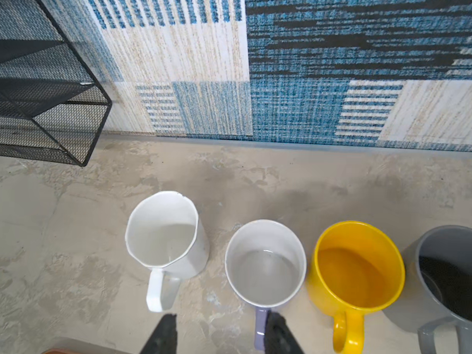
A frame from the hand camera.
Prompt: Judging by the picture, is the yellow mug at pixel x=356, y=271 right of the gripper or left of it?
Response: right

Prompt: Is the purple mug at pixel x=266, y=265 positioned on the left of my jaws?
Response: No

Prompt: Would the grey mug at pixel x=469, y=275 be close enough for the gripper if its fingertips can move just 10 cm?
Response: No

